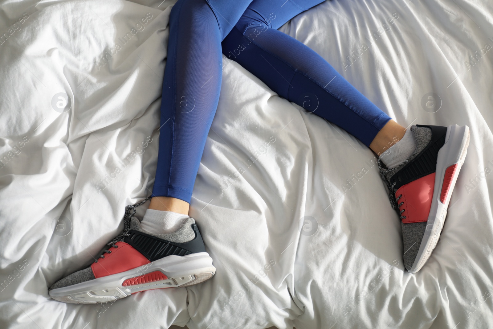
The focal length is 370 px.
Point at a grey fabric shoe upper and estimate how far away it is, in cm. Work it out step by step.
Position in the image: (416, 227)
Opposite edges: (407, 269), (414, 125)
Span in the image = sqrt((414 - 407)^2 + (269 - 125)^2) = 144 px
Real span: about 23.6 cm
Depth = focal length * real span / span in the image = 370 * 23.6 / 144 = 60.6 cm
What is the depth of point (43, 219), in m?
0.586
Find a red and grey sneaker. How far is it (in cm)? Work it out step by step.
Position in the image: (139, 264)
Opposite edges: (49, 292), (202, 245)
Span in the image = sqrt((202 - 49)^2 + (292 - 245)^2) = 160 px
Real span: about 25.0 cm
Depth = focal length * real span / span in the image = 370 * 25.0 / 160 = 57.8 cm
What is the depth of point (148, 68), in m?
0.683
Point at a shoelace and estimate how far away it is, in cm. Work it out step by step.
Position in the image: (392, 186)
Opposite edges: (394, 167), (400, 218)
Span in the image = sqrt((400 - 394)^2 + (218 - 167)^2) = 51 px
Real span: about 8.9 cm
Depth = focal length * real span / span in the image = 370 * 8.9 / 51 = 64.6 cm
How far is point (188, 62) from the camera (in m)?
0.636
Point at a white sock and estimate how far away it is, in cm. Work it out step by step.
Position in the image: (161, 221)
Opposite edges: (140, 222), (188, 217)
Span in the image = sqrt((188 - 140)^2 + (222 - 217)^2) = 48 px
Real span: about 7.7 cm
Depth = focal length * real span / span in the image = 370 * 7.7 / 48 = 59.4 cm
